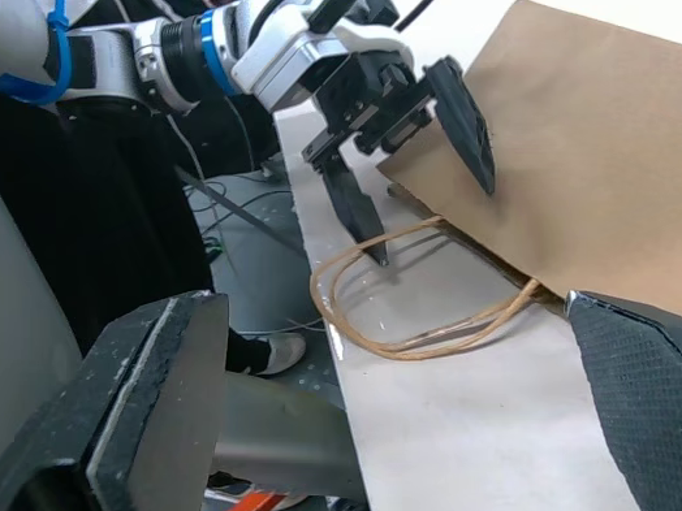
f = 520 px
In this picture, how far from the camera is pixel x=637, y=275?
=> Close to 8.6 inches.
Please estimate how far pixel x=501, y=301 lies from pixel x=383, y=212.
=> Straight line: 4.3 inches.
Depth estimate for pixel x=3, y=31, please.
=> Maybe 11.0 inches.
Work out which of pixel x=47, y=415 and pixel x=496, y=271 is closer to the camera.
=> Pixel x=47, y=415 is closer.
So how far is pixel x=366, y=390 from pixel x=637, y=275?
=> Roughly 5.2 inches.
In this image, which is closer: pixel x=383, y=212 or pixel x=366, y=390?
=> Pretty sure it's pixel x=366, y=390.
Would pixel x=501, y=301 be more than 20 inches from the camera in this shot?
=> no
